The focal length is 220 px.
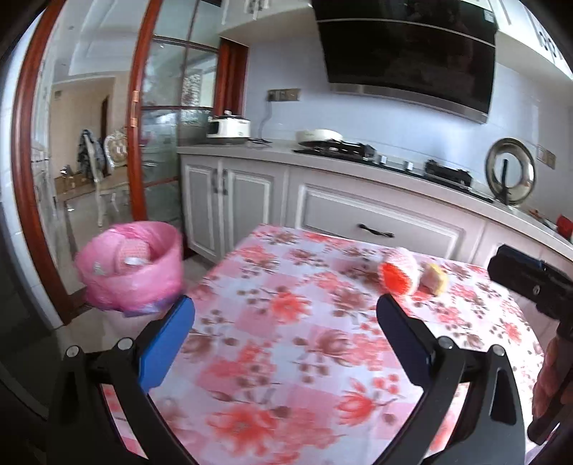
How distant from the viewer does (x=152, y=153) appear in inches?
44.87

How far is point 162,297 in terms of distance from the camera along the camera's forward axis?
0.328m

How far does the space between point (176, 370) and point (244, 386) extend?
0.092 metres

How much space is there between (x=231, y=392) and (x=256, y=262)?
29.7 centimetres

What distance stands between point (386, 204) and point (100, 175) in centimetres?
272.8

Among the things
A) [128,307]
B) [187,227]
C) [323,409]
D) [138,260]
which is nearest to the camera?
[323,409]

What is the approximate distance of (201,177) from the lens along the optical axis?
1109 mm

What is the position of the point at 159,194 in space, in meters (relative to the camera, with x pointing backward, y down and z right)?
(-1.296, -0.277, -0.847)

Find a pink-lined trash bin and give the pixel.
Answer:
(131, 265)

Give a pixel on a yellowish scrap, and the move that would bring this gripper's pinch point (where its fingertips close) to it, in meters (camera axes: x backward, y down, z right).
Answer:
(435,277), offset (-0.252, 0.054, 0.315)

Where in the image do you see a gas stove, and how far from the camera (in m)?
[408,166], 0.649 m

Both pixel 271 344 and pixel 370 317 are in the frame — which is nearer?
pixel 271 344

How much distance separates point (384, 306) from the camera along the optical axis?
0.107m

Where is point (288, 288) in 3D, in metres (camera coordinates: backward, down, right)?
(-0.405, 0.098, 0.004)

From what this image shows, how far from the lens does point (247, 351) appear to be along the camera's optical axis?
27.0 centimetres

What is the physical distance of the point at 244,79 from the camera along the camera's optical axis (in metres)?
1.351

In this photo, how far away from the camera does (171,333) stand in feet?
0.276

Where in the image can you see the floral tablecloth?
(287, 340)

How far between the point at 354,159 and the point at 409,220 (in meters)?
0.316

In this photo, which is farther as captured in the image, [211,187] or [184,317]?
[211,187]

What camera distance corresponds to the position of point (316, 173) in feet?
2.483
